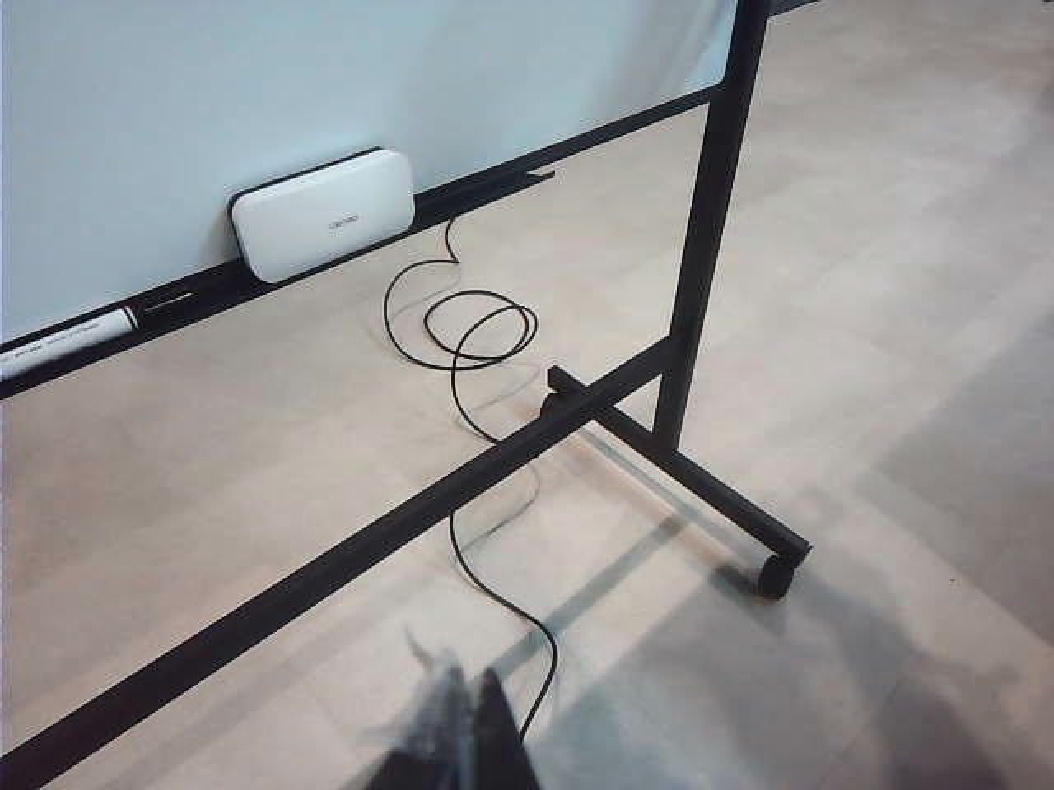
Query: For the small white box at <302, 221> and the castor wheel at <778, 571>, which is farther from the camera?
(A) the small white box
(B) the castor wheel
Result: B
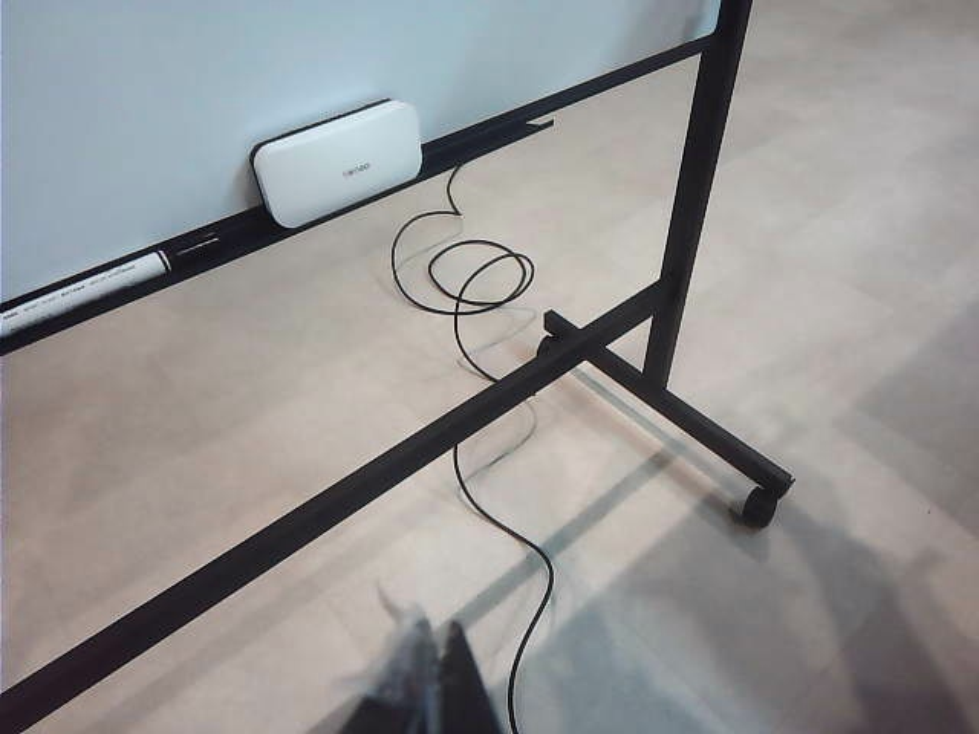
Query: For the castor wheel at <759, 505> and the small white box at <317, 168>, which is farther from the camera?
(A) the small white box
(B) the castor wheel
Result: B
